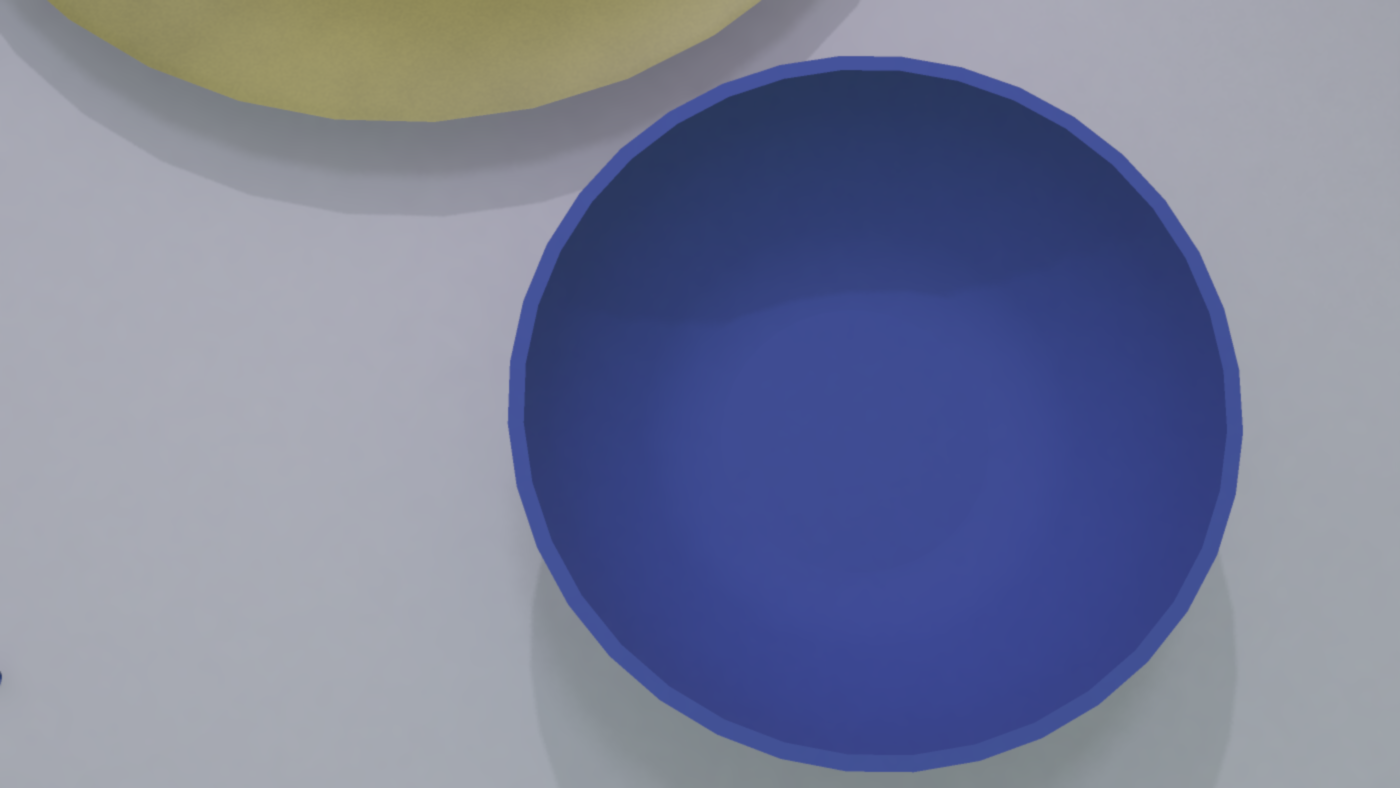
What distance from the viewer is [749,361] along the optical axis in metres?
0.364

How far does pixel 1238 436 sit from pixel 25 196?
0.260 m

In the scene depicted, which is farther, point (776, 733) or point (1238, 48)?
point (1238, 48)

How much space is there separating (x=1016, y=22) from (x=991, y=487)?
10.8 cm

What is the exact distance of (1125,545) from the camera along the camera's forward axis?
33.5cm

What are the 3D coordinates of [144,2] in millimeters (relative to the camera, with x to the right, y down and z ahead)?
(-120, -84, 369)

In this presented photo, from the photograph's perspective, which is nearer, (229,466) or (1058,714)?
(1058,714)

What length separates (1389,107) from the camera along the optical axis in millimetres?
382

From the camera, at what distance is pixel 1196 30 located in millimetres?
386

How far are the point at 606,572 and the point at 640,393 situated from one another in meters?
0.043

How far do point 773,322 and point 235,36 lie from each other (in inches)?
5.16

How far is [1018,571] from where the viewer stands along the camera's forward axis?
0.348 m

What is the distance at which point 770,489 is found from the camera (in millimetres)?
357

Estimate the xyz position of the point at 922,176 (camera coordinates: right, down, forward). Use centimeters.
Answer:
(4.6, -4.5, 35.5)

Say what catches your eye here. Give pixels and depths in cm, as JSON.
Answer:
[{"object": "bowl", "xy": [875, 414], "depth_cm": 36.1}]

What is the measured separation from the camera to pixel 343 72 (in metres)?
0.365

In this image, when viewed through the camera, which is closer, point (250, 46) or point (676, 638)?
point (676, 638)

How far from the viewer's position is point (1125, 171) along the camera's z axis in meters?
0.331
